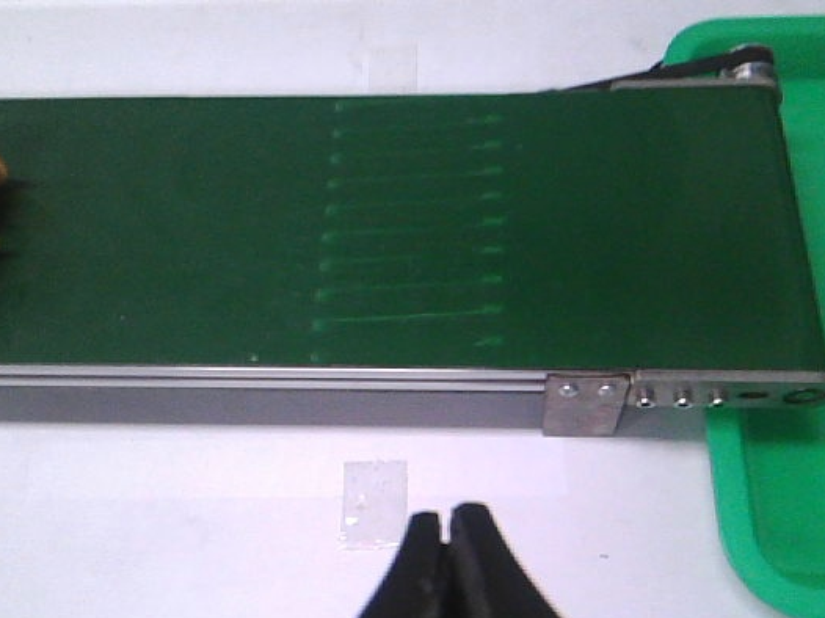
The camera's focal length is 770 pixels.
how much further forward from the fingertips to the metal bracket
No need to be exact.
About 20 centimeters

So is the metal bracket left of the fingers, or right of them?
Right

